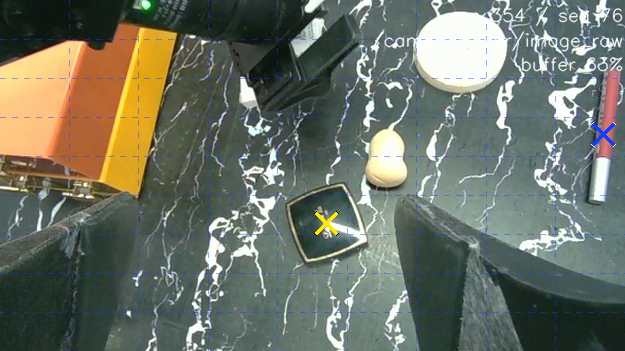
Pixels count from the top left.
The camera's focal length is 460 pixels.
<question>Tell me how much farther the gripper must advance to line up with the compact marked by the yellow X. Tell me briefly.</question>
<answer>About 14.0 centimetres, forward only.</answer>
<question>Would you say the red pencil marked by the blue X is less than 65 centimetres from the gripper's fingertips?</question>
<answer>yes</answer>
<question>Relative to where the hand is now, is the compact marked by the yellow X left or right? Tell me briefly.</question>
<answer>Right, judging by the image.</answer>
